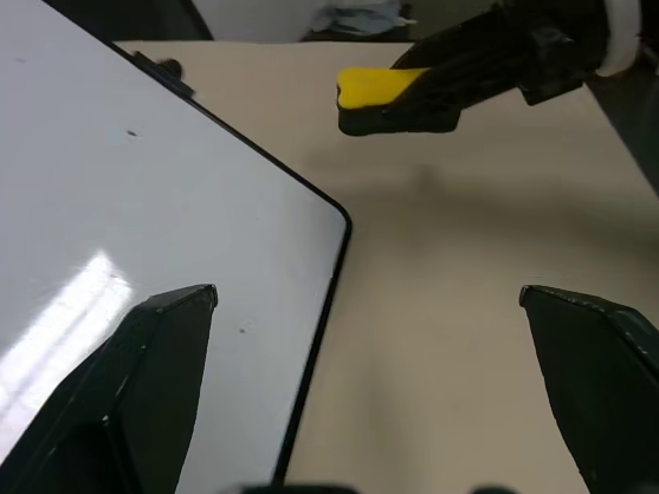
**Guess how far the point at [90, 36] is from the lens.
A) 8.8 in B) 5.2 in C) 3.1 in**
A

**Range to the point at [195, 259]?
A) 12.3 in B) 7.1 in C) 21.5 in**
B

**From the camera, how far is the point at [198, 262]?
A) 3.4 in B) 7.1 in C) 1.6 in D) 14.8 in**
B

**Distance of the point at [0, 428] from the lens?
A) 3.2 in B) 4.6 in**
B

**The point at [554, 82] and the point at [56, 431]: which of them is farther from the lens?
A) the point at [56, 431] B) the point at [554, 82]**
B

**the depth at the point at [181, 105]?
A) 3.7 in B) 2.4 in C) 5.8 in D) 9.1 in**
D

